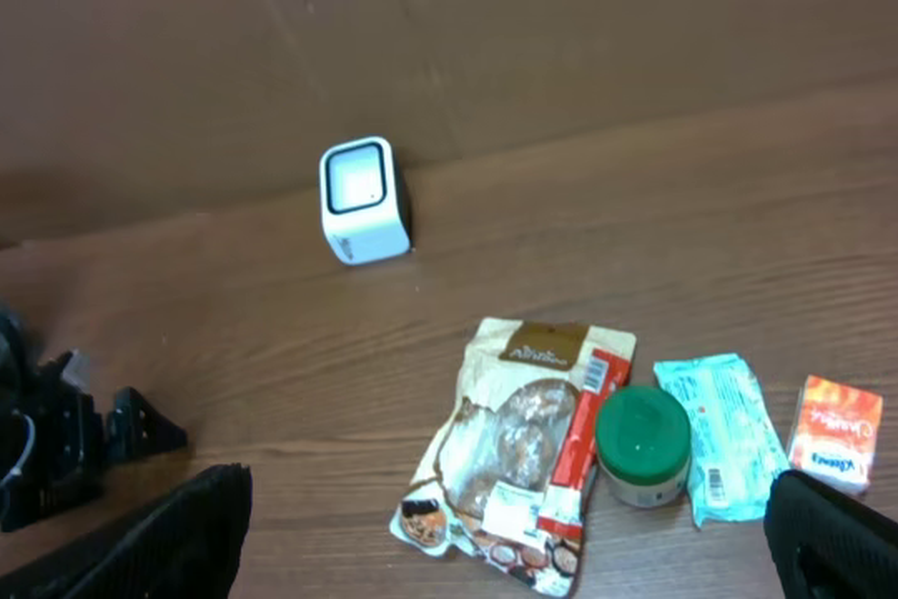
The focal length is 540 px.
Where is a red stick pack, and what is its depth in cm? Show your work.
Position in the image: (569, 448)
Endpoints: (557, 534), (610, 355)
Size in the image = √((610 - 557)² + (534 - 355)²) = 187 px
Physical size ≈ 15.2 cm
Depth = focal length · physical size / size in the image = 540 · 15.2 / 187 = 43.9 cm
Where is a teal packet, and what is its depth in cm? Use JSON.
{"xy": [724, 435], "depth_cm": 41.1}
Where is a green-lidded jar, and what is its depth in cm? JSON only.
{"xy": [644, 441], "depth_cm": 36.3}
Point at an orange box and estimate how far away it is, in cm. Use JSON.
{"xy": [833, 431], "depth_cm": 39.0}
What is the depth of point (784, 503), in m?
0.089
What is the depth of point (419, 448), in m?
0.488
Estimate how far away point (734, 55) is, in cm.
60.8
